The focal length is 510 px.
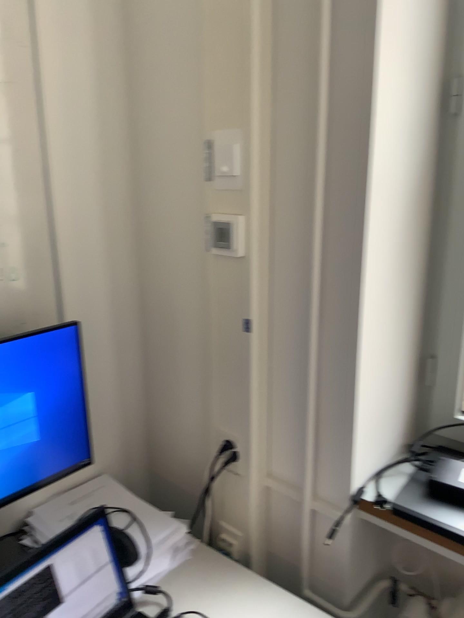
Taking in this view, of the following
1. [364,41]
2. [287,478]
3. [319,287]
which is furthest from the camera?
[287,478]

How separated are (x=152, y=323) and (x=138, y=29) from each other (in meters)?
0.74

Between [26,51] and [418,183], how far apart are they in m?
0.85

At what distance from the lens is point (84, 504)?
1.26 m

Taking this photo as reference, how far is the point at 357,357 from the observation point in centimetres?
100

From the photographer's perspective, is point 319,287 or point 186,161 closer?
point 319,287

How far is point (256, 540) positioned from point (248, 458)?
0.73ft

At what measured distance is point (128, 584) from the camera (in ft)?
3.43

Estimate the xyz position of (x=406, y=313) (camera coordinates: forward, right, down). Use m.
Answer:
(1.13, 0.39, 0.03)

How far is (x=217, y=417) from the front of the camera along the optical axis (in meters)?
1.22

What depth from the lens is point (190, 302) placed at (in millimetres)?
1292

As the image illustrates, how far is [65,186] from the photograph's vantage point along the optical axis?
118cm

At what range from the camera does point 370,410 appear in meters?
1.06

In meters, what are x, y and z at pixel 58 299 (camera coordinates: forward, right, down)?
(1.20, -0.40, -0.01)

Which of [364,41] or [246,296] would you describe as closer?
[364,41]

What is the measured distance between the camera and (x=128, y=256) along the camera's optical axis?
136 cm

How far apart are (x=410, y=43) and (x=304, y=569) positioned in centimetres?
114

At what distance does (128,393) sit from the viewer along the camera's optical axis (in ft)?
4.71

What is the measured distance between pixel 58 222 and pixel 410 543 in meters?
1.13

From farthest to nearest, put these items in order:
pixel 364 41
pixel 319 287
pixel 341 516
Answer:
pixel 341 516, pixel 319 287, pixel 364 41

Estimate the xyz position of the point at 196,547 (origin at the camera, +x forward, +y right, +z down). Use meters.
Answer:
(1.18, -0.08, 0.57)

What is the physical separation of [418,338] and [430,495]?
1.14ft

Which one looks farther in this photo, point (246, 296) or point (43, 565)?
point (246, 296)
